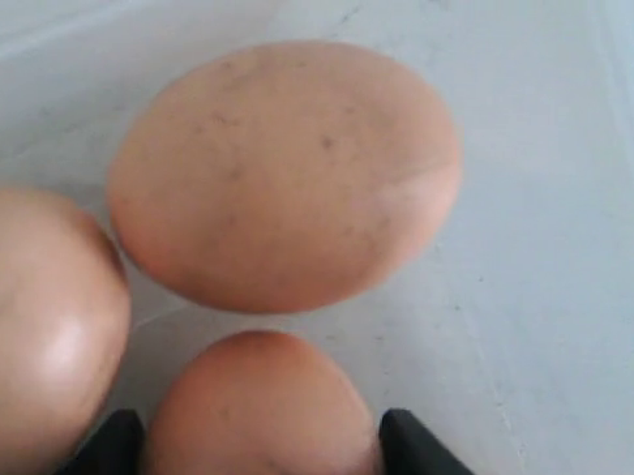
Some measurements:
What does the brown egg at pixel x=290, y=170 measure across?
5.1 cm.

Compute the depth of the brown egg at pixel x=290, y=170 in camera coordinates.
8.3 cm.

